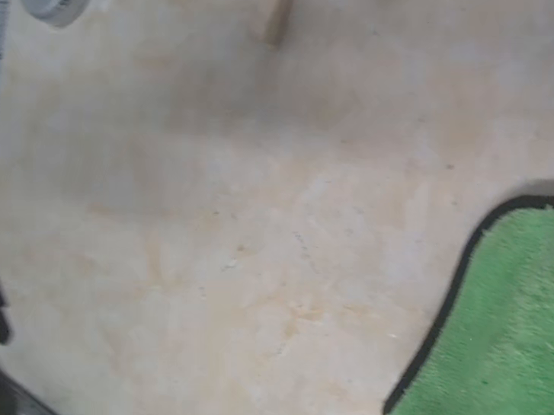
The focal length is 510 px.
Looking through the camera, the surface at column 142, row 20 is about 0.515 metres away.
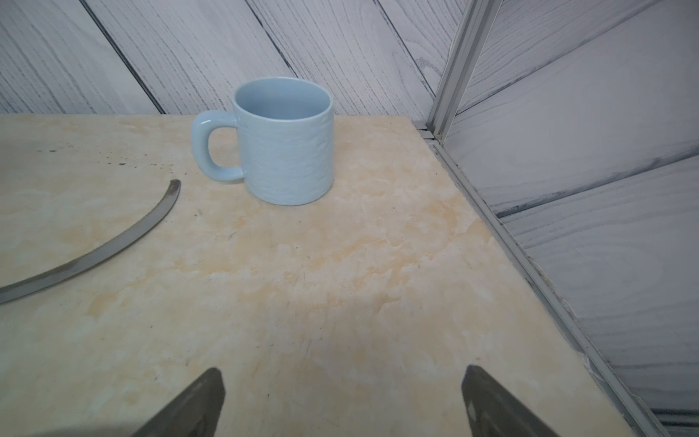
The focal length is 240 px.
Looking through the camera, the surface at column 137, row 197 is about 0.235 metres away.
